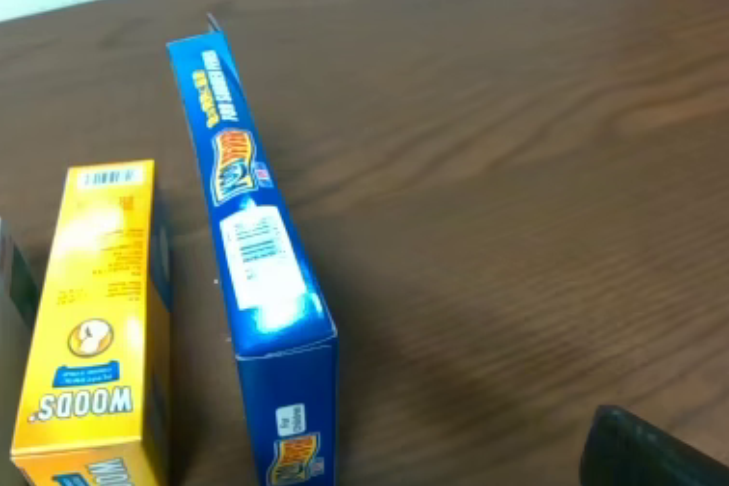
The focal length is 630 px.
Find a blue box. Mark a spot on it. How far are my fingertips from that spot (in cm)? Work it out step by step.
Where the fingertips would meet: at (270, 454), depth ~ 9.5 cm
Blue box: at (284, 332), depth ~ 15.6 cm
Ahead = object depth - fingertip depth = 15.6 - 9.5 = 6.1 cm
Right of the fingertips ~ 0.3 cm
Down from the fingertips ~ -0.8 cm
Distance = sqrt(ahead**2 + right**2 + down**2) = sqrt(6.1**2 + 0.3**2 + (-0.8)**2) = 6.2 cm
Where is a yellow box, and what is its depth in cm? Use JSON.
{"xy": [95, 409], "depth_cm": 19.8}
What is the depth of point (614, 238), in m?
0.293
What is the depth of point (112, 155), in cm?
39.0
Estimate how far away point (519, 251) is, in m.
0.295
